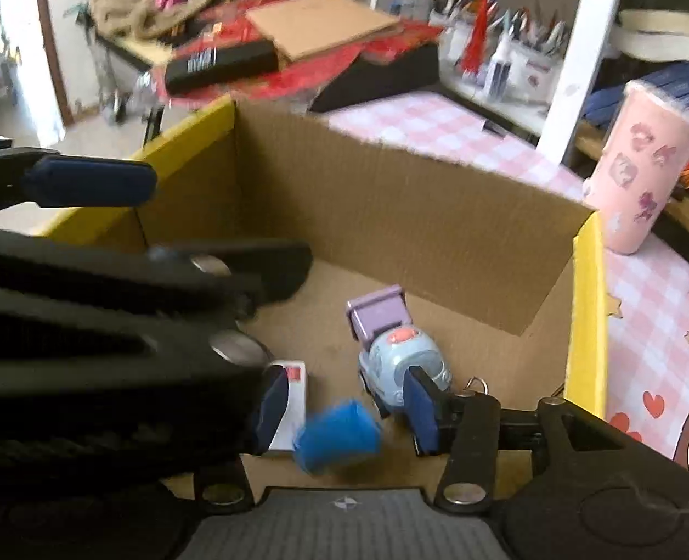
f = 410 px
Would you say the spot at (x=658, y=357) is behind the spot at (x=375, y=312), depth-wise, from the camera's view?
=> Yep
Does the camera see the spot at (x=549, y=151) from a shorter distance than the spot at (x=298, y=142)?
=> Nope
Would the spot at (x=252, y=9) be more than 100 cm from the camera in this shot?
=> Nope
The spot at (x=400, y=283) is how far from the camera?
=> Roughly 29.5 cm
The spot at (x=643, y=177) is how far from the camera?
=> Roughly 29.7 cm
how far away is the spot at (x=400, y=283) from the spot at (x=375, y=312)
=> Roughly 6.7 cm
